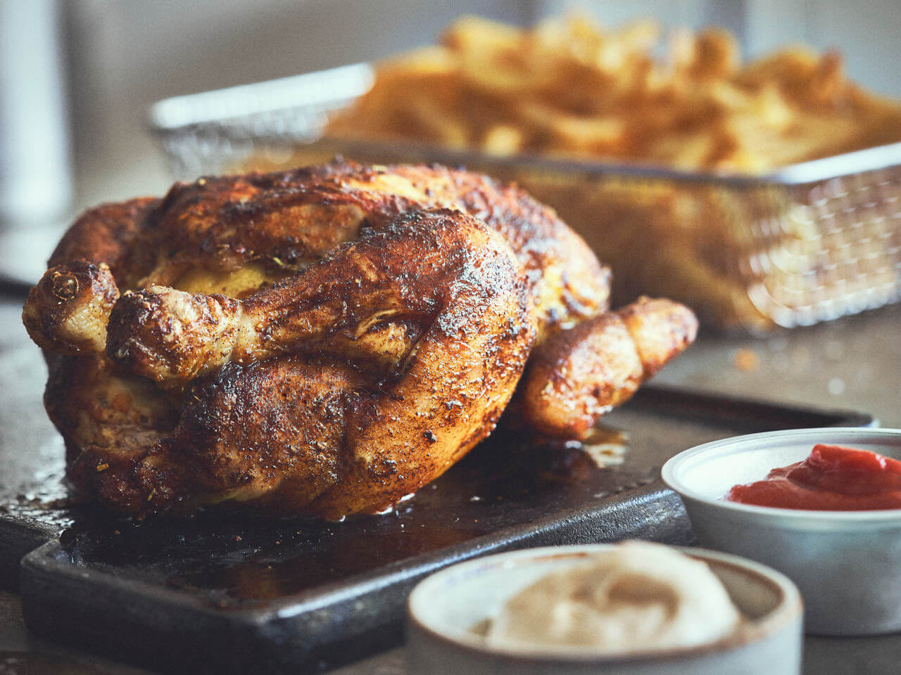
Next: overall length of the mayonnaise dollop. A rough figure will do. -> 5 centimetres
